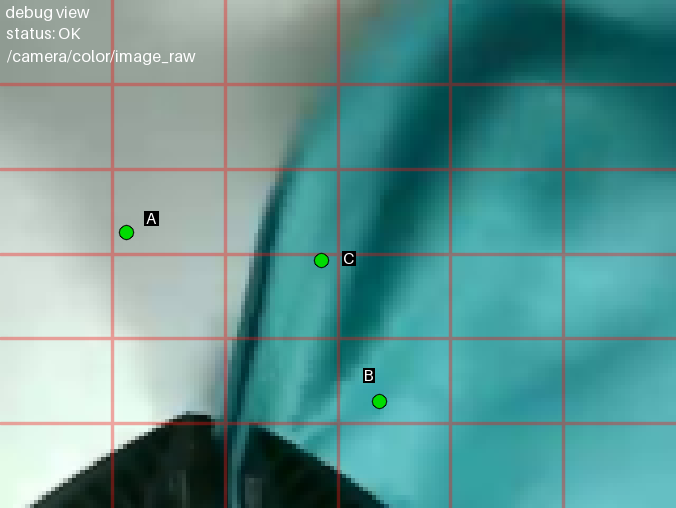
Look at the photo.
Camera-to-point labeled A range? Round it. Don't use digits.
Fifteen centimetres

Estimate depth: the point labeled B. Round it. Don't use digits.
Sixteen centimetres

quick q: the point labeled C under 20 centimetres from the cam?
Yes

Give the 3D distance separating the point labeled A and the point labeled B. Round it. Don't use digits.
Five centimetres

